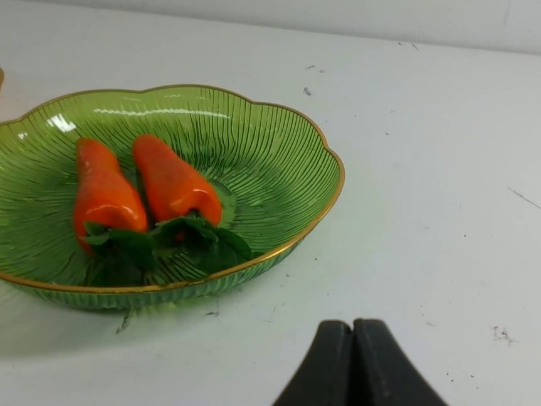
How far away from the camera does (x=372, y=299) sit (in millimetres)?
339

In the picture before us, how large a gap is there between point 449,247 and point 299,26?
0.468 metres

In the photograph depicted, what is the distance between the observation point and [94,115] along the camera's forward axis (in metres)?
0.466

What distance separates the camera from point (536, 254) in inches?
14.70

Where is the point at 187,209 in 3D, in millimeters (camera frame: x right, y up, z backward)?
(-50, -4, -358)

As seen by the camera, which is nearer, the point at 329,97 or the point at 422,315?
the point at 422,315

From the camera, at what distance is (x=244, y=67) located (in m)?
0.644

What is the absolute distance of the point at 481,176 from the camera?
45.8 centimetres

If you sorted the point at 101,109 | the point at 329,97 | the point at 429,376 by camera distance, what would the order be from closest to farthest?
1. the point at 429,376
2. the point at 101,109
3. the point at 329,97

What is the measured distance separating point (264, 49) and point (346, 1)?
0.432ft

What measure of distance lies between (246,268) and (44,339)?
11.4cm

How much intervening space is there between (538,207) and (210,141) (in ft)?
0.872

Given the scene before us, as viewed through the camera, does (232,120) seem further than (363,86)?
No

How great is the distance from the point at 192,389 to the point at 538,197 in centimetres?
30.4

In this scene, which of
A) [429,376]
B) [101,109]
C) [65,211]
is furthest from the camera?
[101,109]

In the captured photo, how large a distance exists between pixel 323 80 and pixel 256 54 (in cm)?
10.4

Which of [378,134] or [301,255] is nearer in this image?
[301,255]

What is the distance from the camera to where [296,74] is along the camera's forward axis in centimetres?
63.0

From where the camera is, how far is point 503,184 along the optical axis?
0.447 m

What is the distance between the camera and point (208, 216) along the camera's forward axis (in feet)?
1.196

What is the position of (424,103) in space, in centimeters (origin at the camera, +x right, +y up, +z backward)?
(15.8, 10.2, -57.4)

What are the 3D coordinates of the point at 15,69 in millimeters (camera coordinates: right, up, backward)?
(-259, 136, -621)

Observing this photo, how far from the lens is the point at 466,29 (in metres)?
0.711
